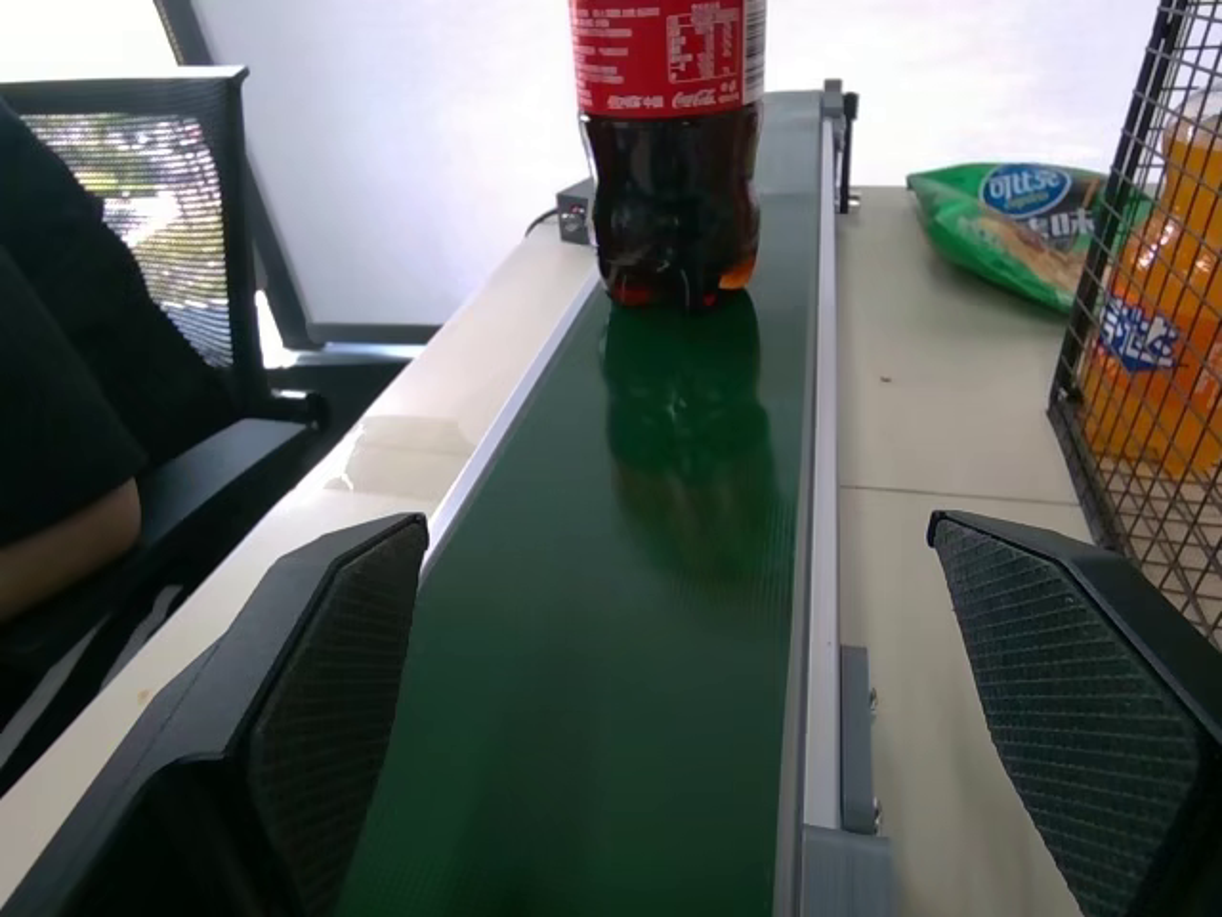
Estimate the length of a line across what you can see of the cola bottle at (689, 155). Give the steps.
Physical size ≈ 5.6 cm
Edges: (590, 155), (755, 155)
Size in the image = 755 - 590 = 165 px
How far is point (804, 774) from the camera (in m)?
0.118
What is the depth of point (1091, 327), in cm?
28.8
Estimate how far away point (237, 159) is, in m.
0.657
